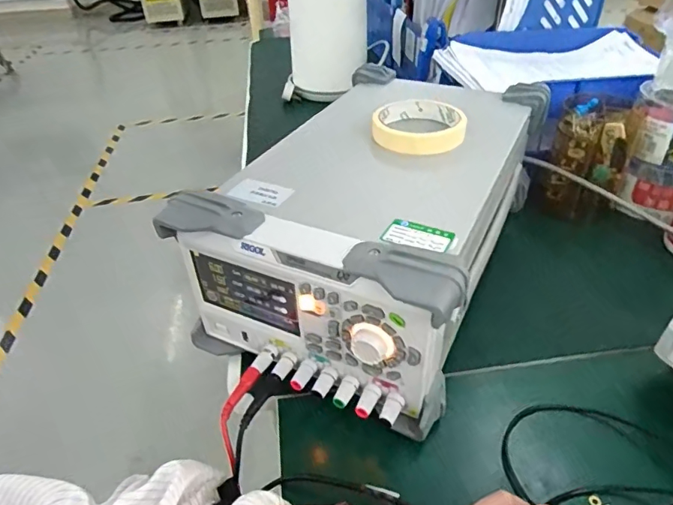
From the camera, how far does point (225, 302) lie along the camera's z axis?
0.42 m

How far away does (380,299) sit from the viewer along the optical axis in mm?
317

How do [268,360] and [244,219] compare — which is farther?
[268,360]

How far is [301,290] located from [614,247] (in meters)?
0.47

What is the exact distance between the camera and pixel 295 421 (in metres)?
0.42

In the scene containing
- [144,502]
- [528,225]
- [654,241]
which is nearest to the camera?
[144,502]

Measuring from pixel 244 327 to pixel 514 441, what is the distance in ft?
0.79

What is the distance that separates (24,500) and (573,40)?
39.11 inches

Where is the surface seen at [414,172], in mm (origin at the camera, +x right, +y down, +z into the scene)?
(80, -82, 495)

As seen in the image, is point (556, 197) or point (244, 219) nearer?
point (244, 219)

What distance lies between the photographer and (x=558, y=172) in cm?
60.6

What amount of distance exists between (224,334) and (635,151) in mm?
522

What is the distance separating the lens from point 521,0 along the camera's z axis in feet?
2.66

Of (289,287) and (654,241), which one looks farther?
(654,241)

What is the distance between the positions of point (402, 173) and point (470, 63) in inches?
15.28

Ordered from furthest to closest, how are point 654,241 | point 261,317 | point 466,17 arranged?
1. point 466,17
2. point 654,241
3. point 261,317

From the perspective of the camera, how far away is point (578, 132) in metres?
0.56

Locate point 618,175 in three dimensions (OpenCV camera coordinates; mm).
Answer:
(343, -93, 583)

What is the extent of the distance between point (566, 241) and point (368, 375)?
424 millimetres

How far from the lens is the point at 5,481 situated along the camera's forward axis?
1.077ft

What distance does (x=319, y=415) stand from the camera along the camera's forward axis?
422mm

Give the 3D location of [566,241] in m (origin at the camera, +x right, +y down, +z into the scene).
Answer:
(0.317, -0.015, 0.661)

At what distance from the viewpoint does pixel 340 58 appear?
1150 millimetres
